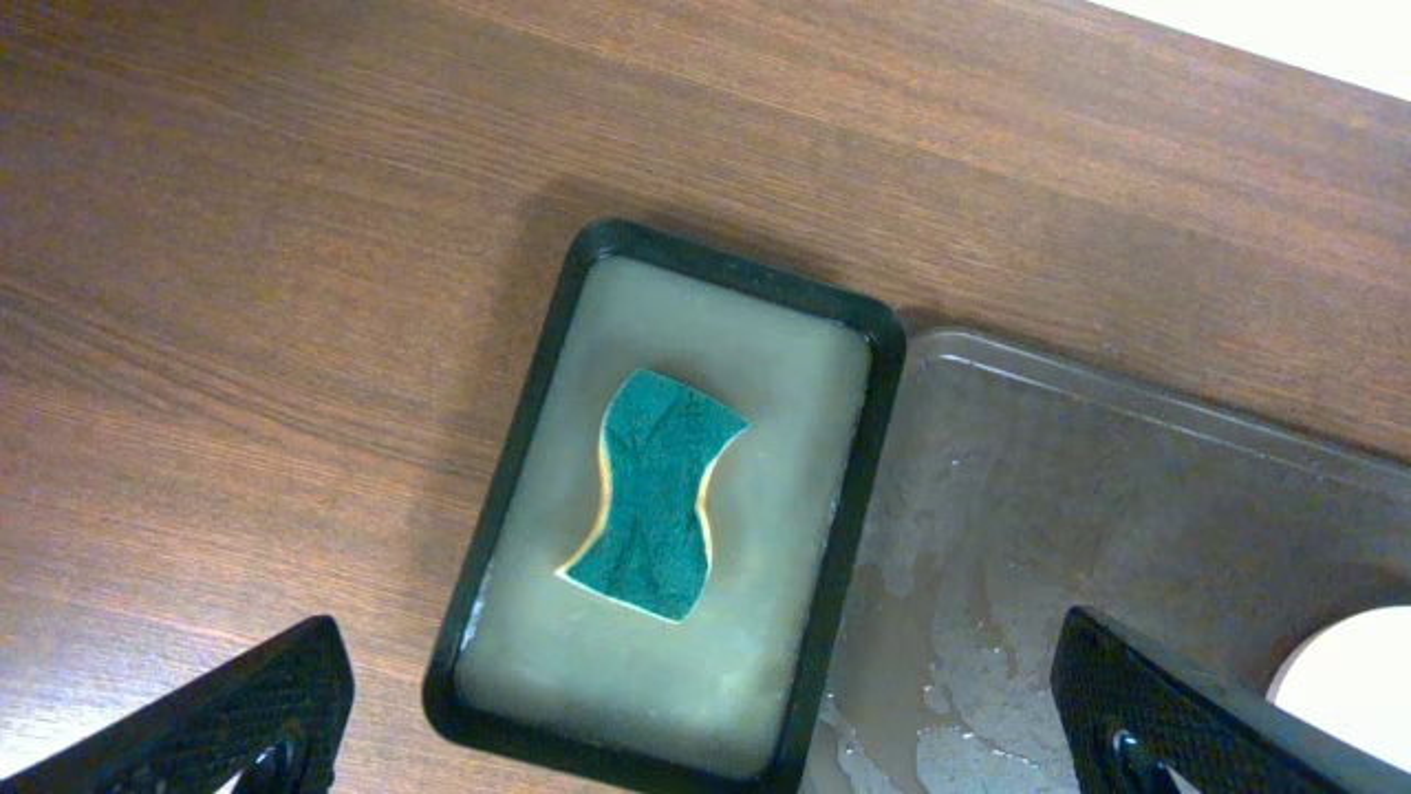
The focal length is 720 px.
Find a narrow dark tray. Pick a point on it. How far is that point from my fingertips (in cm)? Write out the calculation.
Where the fingertips would meet: at (700, 651), depth: about 9.5 cm
Narrow dark tray: at (477, 728), depth: about 35.1 cm
Ahead = object depth - fingertip depth = 35.1 - 9.5 = 25.6 cm
Right of the fingertips: about -11.3 cm
Down from the fingertips: about 13.0 cm
Distance = sqrt(ahead^2 + right^2 + down^2) = sqrt(25.6^2 + (-11.3)^2 + 13.0^2) = 30.9 cm
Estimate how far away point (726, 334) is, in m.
0.412
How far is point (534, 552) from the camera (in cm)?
37.8
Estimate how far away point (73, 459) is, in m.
0.363
